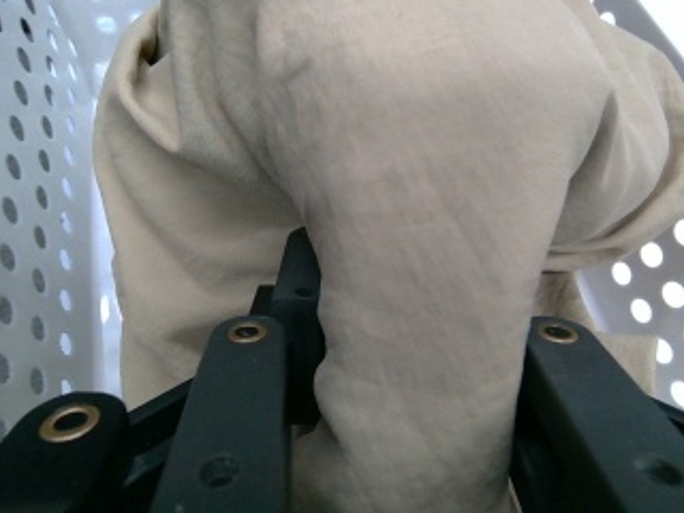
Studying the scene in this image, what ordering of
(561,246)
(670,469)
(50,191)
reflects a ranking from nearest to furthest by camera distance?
(670,469), (561,246), (50,191)

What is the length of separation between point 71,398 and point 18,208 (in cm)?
9.7

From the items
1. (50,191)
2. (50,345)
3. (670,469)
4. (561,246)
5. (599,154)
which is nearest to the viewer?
(670,469)

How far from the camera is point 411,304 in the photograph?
0.07 metres

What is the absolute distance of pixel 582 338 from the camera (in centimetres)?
7.5

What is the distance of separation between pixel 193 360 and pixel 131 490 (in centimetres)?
5.1

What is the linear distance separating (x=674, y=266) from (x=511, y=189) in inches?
4.77

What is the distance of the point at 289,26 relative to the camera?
0.07 meters

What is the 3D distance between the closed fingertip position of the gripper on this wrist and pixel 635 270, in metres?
0.11

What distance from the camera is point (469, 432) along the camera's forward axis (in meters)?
0.07

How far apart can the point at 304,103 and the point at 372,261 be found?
0.03 metres

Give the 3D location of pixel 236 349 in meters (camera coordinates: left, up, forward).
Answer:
(0.016, -0.014, 0.072)

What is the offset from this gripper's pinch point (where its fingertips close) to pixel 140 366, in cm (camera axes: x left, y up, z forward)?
(6.2, -2.1, 0.5)

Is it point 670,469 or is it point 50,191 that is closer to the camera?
point 670,469

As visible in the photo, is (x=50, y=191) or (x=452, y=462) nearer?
(x=452, y=462)

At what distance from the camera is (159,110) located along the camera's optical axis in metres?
0.10

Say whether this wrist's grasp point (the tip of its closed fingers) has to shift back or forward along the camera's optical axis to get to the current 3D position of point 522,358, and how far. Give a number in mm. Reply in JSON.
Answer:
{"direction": "back", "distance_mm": 43}

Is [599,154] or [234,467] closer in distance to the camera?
[234,467]

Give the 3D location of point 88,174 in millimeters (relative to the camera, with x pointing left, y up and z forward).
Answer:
(107, 35, 196)

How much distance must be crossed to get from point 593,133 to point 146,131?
0.09 metres

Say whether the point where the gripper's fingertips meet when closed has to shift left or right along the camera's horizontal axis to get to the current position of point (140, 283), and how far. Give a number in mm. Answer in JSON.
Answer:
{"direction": "left", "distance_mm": 57}

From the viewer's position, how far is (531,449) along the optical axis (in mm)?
68

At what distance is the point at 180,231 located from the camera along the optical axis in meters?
0.11

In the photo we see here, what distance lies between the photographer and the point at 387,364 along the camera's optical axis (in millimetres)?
67

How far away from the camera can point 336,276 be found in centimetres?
7.0

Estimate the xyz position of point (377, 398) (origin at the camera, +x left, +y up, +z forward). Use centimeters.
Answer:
(-0.5, -2.1, 6.8)

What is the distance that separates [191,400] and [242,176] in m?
0.05
